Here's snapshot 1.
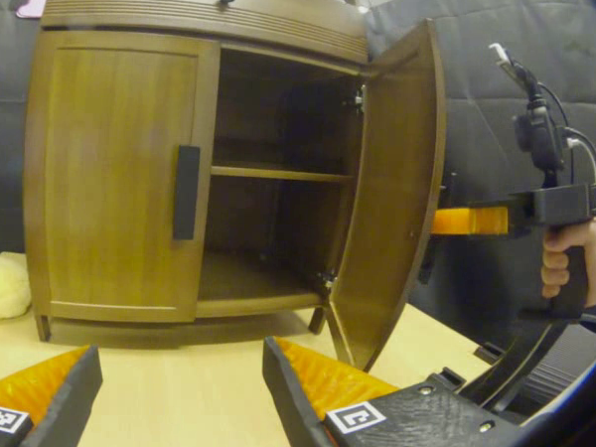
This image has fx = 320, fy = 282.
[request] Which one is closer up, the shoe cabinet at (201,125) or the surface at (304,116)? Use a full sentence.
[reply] Between the surface at (304,116) and the shoe cabinet at (201,125), the nearer to the camera turns out to be the shoe cabinet at (201,125).
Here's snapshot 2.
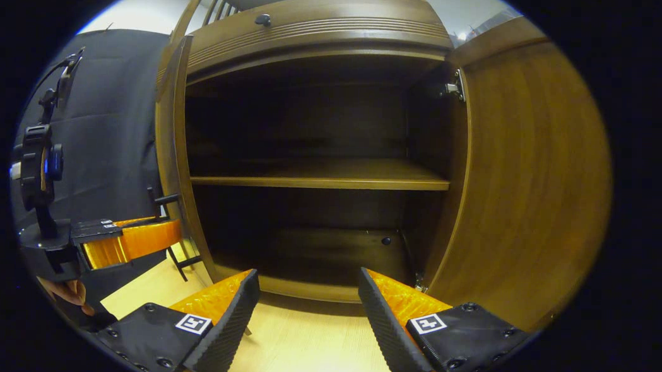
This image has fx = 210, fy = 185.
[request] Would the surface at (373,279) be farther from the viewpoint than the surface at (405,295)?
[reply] Yes
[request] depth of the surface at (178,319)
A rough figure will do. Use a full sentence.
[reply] In camera coordinates, the surface at (178,319) has a depth of 2 in.
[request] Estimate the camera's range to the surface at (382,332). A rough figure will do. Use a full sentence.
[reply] As far as I can tell, the surface at (382,332) is 3 in from the camera.
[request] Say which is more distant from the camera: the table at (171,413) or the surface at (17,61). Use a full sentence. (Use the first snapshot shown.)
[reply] From the camera's viewpoint, the farther of the table at (171,413) and the surface at (17,61) is the surface at (17,61).
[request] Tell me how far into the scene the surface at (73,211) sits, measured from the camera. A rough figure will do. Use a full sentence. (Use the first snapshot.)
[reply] Seen from the camera, the surface at (73,211) lies at a depth of 15 in.
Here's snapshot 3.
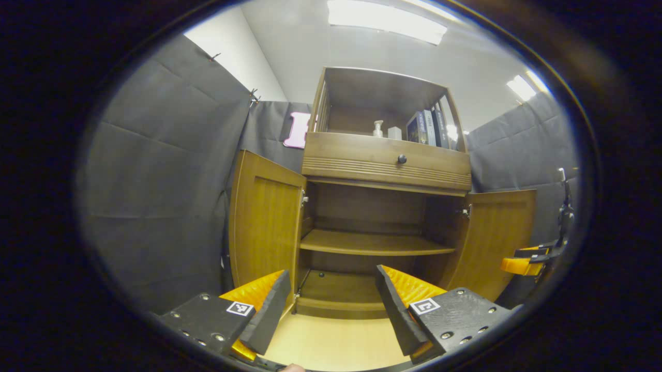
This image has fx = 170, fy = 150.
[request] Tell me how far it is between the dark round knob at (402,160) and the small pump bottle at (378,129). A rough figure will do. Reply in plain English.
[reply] Straight-line distance, the dark round knob at (402,160) to the small pump bottle at (378,129): 13 in.
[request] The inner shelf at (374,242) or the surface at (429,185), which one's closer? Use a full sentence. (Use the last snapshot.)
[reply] The nearer to the camera, of the surface at (429,185) and the inner shelf at (374,242), is the surface at (429,185).
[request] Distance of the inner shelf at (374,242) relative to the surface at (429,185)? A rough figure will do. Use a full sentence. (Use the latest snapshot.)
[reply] Taking depth into account, the surface at (429,185) and the inner shelf at (374,242) are 12 in apart.
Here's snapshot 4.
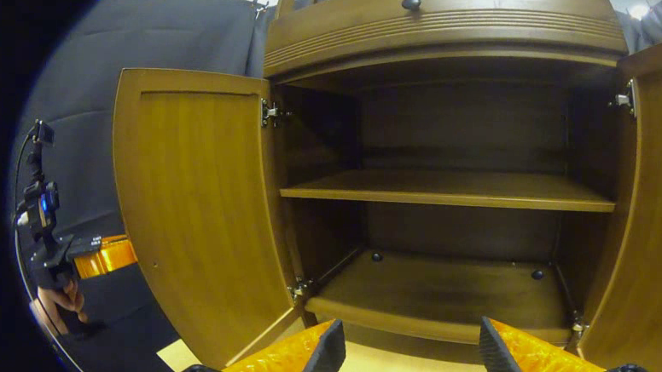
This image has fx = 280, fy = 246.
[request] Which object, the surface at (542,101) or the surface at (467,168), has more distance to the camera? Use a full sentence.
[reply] Between the surface at (542,101) and the surface at (467,168), the greater distance from the camera belongs to the surface at (467,168).
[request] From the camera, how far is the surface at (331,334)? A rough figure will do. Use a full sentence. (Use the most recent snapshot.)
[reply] Along the camera's viewing axis, the surface at (331,334) is 5 in out.
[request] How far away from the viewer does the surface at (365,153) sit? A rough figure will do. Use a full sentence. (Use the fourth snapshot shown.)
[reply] As far as I can tell, the surface at (365,153) is 16 in from the camera.
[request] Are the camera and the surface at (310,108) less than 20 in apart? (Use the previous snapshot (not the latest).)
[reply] No
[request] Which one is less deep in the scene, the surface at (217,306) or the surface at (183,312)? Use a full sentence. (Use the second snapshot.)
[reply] The nearer to the camera, of the surface at (217,306) and the surface at (183,312), is the surface at (183,312).
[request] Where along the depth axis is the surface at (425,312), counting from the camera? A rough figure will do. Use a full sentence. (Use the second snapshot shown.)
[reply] The distance from the camera to the surface at (425,312) is 3 in.
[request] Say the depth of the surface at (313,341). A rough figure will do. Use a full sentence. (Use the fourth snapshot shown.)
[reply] The distance from the camera to the surface at (313,341) is 4 in.
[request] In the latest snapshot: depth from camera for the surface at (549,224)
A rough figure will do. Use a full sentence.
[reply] Looking through the camera, the surface at (549,224) is about 11 in away.
